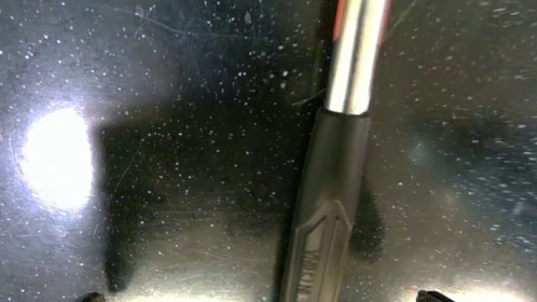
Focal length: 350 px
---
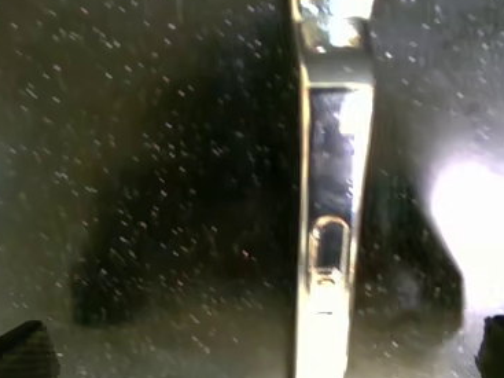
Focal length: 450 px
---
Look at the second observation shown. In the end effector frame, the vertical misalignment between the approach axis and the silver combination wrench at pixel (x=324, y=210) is 1 in up.
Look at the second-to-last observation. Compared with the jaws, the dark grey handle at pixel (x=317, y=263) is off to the right.
